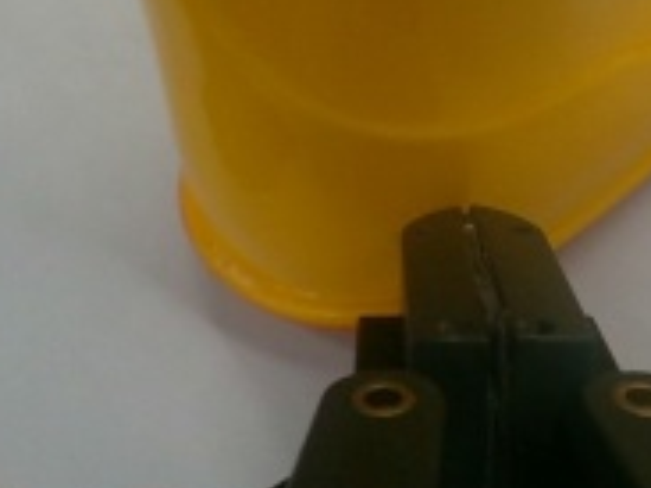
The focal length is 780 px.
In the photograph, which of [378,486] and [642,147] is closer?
[378,486]

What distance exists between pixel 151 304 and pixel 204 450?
31 mm

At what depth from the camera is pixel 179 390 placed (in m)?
0.137

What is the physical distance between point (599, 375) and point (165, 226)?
10.3 cm

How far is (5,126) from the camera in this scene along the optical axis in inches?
6.96

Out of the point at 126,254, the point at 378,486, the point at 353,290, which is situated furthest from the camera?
the point at 126,254

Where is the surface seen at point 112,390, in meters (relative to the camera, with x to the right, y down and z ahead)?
(-0.037, 0.025, 0.139)

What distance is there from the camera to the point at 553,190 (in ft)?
0.429

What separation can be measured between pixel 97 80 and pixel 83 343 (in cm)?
6.6

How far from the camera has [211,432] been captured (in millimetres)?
132

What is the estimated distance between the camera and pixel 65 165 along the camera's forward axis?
168 mm

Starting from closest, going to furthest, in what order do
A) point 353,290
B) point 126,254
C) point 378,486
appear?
point 378,486
point 353,290
point 126,254

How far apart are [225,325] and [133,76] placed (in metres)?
0.069

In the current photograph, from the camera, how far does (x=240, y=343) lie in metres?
0.140

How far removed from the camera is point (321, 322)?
132mm

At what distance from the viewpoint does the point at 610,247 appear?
13.9cm

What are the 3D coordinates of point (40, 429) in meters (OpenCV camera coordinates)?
(-0.048, 0.031, 0.137)

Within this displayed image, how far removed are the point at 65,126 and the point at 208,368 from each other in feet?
0.229

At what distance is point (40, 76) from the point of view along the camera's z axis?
18.4 centimetres

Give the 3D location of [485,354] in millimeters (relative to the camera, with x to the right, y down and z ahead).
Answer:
(16, 11, 74)

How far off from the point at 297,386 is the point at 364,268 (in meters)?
0.027

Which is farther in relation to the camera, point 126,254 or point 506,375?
point 126,254
